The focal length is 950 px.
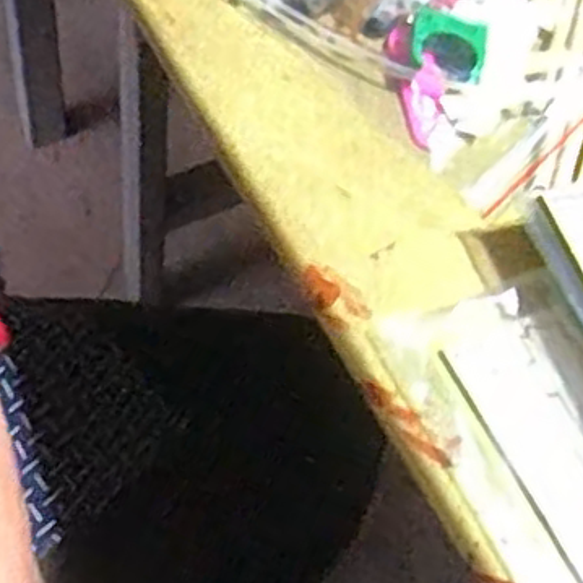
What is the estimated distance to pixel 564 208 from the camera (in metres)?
0.268

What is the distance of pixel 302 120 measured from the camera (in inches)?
11.62

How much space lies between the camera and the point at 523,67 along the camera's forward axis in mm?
309

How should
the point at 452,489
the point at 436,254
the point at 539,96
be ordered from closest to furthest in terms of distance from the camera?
the point at 452,489
the point at 436,254
the point at 539,96

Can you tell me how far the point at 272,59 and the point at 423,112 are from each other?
5.2 cm

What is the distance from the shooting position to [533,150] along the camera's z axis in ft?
0.977

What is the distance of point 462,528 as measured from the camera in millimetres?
241

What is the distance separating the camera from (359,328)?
26.3cm

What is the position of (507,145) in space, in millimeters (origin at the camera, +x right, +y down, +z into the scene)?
(67, -46, 299)

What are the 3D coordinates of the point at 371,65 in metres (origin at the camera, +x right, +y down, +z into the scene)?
(0.026, -0.074, 0.308)

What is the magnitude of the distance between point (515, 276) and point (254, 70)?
0.105m

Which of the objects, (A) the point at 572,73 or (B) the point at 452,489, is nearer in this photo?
(B) the point at 452,489

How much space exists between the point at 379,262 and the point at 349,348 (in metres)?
0.028

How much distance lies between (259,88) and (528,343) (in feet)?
0.373

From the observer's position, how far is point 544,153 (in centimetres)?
29.6

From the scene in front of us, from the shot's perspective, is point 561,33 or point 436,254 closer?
point 436,254

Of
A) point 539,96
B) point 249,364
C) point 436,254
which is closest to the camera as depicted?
point 436,254

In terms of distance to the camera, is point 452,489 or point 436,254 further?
point 436,254

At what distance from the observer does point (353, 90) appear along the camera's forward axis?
308mm

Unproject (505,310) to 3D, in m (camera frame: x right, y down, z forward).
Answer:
(0.059, 0.005, 0.271)

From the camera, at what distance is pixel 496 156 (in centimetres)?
29.8

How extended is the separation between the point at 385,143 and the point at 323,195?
29 millimetres
